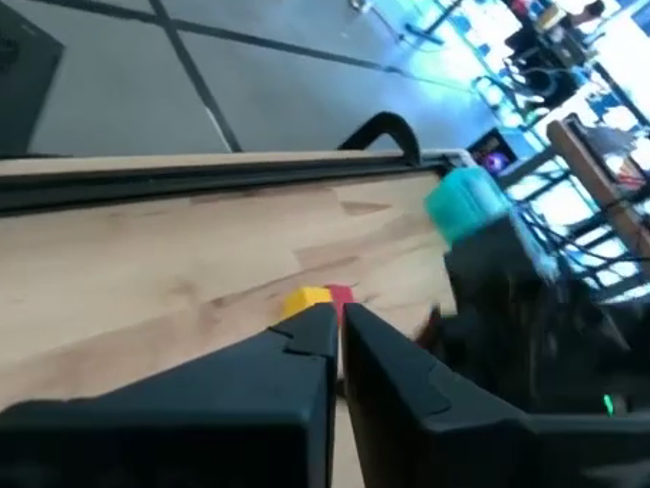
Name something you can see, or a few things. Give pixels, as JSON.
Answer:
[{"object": "yellow block", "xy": [302, 303]}]

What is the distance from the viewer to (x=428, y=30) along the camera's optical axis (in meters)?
4.633

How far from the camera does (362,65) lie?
10.707 feet

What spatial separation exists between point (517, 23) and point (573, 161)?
9.711 feet

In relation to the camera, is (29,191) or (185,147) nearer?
(29,191)

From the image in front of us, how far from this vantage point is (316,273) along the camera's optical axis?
0.460 m

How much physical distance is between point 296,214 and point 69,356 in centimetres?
26.9

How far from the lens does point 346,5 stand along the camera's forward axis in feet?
12.401

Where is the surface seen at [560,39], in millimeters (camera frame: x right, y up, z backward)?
(1952, 1703, -3974)

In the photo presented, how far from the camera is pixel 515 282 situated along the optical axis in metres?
0.201

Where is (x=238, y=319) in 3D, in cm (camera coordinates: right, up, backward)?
(-6.9, -6.0, -36.9)

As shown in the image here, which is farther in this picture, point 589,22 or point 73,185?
point 589,22

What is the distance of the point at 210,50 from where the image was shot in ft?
6.998

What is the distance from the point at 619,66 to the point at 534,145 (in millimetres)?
1770

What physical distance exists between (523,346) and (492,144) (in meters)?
2.728

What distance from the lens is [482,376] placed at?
0.771ft

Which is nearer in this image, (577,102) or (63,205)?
(63,205)

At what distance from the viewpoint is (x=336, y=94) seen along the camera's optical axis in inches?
108.79
